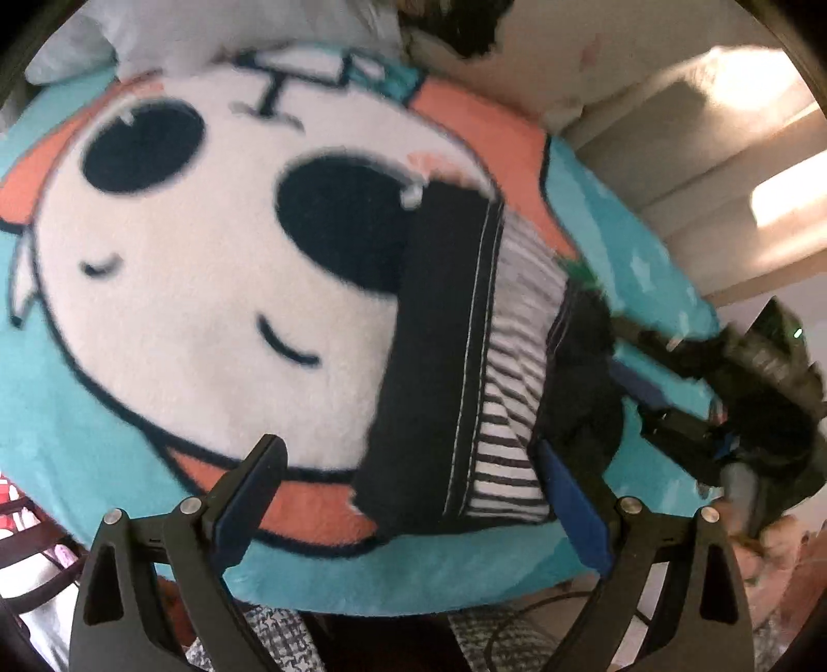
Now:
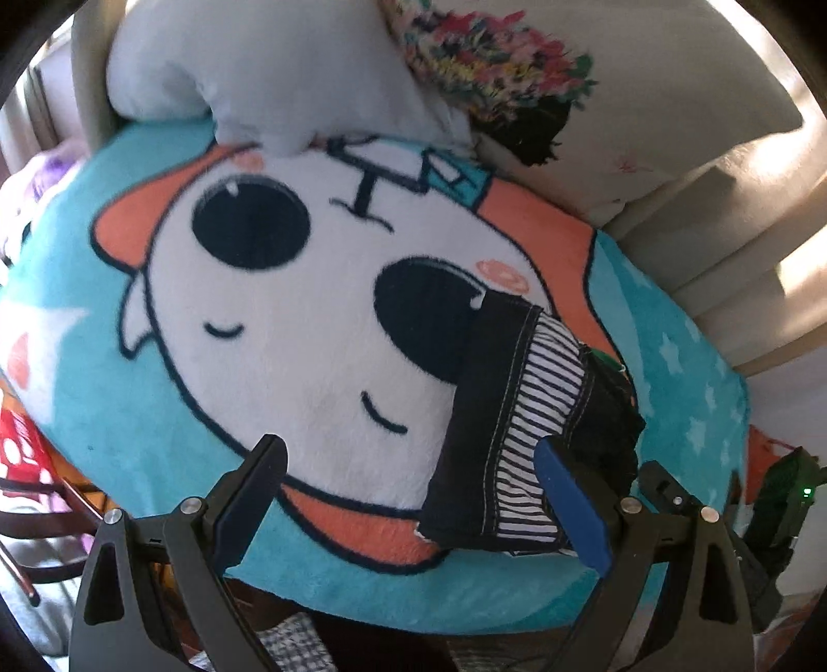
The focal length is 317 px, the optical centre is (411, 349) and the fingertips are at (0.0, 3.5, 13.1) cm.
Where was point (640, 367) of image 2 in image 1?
[612, 281]
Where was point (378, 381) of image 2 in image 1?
[279, 300]
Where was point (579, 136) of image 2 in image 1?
[530, 19]
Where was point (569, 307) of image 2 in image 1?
[526, 211]
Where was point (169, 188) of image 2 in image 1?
[64, 136]
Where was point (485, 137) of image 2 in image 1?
[418, 34]
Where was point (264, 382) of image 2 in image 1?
[142, 322]
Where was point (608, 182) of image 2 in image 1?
[564, 76]
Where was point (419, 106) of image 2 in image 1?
[340, 6]
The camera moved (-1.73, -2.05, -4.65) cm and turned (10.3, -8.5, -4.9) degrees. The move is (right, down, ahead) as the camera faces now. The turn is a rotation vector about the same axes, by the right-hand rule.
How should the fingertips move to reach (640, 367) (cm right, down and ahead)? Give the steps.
Match in image 1: (612, 281)
Lens distortion: too large to triangulate
Depth by eye ≈ 26.0 cm
Right of the camera ≈ 23.3 cm
Down from the camera ≈ 1.9 cm
Offset = (right, down, depth) − fingertips = (23.3, 1.9, 26.0) − (0.0, 3.5, 13.1) = (23.3, -1.6, 12.9) cm
Between the fingers? no
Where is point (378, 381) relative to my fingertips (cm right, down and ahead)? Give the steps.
Match in image 1: (279, 300)
Lens distortion: too large to triangulate
Depth by eye ≈ 18.3 cm
Right of the camera = (x − centre x) × depth ÷ focal length = (378 − 411) × 18.3 ÷ 317 = -1.9 cm
Down from the camera = (y − centre y) × depth ÷ focal length = (381 − 349) × 18.3 ÷ 317 = 1.8 cm
Offset = (right, down, depth) − fingertips = (-1.9, 1.8, 18.3) − (0.0, 3.5, 13.1) = (-1.9, -1.7, 5.2) cm
Between the fingers? no
